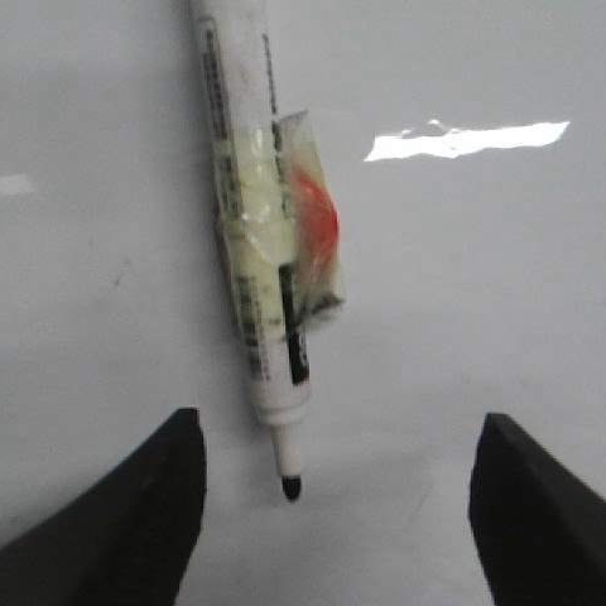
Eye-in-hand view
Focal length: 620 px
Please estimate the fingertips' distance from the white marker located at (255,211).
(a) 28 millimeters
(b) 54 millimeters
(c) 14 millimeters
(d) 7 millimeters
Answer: (b) 54 millimeters
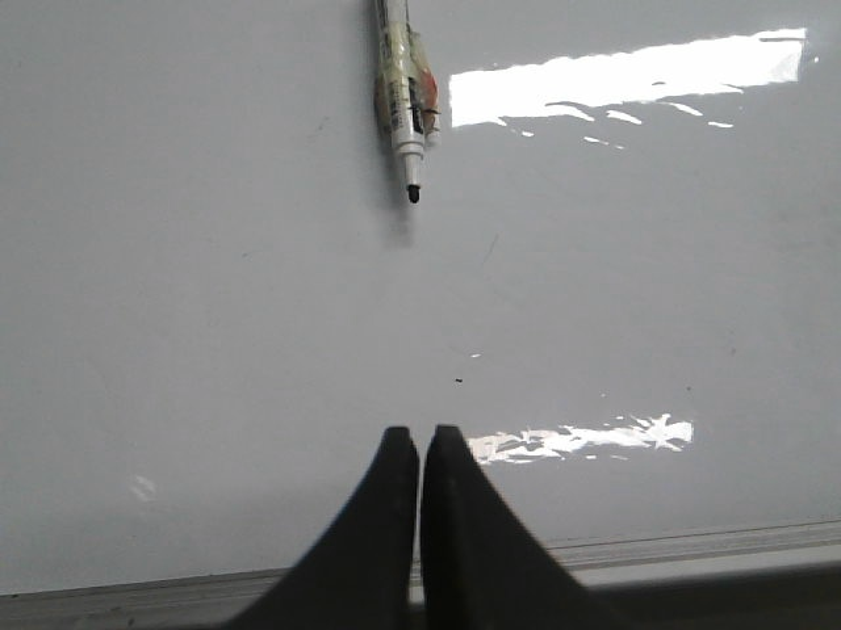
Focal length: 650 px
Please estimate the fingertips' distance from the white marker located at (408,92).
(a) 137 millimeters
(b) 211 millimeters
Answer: (b) 211 millimeters
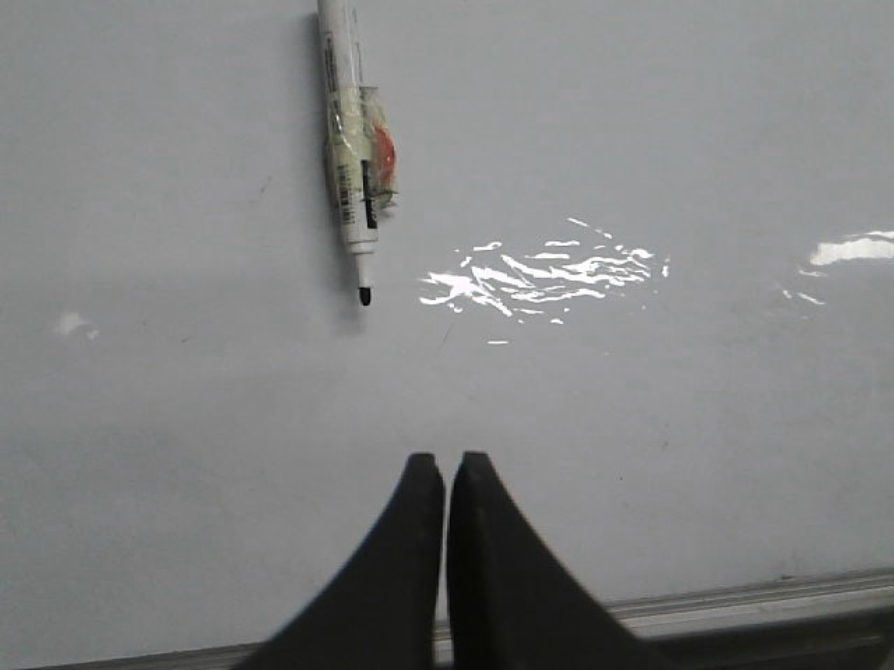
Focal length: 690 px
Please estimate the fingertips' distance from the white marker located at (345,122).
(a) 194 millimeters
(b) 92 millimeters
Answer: (a) 194 millimeters
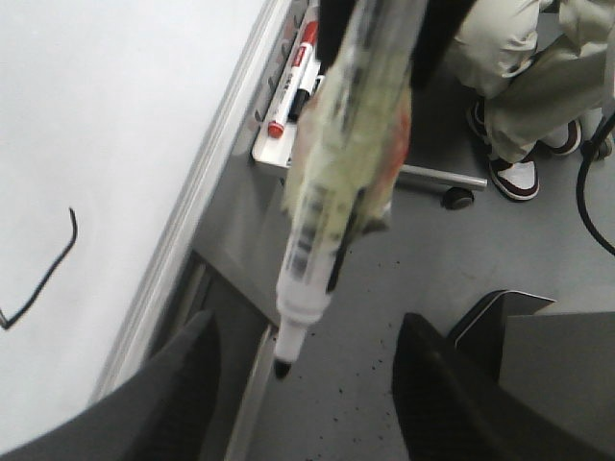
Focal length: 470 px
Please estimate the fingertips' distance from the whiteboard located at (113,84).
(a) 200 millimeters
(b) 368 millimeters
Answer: (a) 200 millimeters
